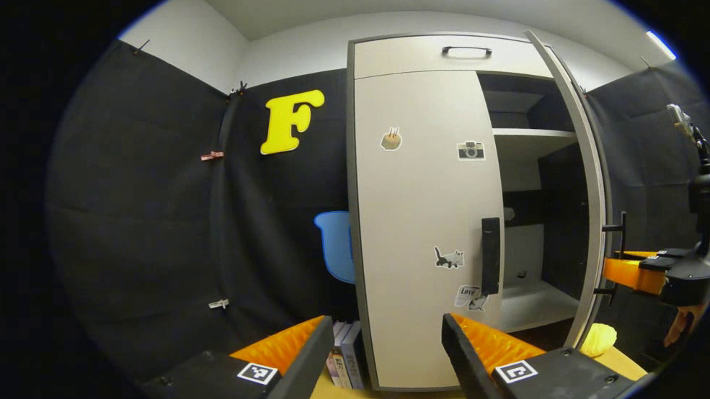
### What is the true 3D distance from the spot at pixel (240, 347) to the handle at pixel (466, 51)? Use millimetres. Roughly is fine. Format: JSON
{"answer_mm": 1502}

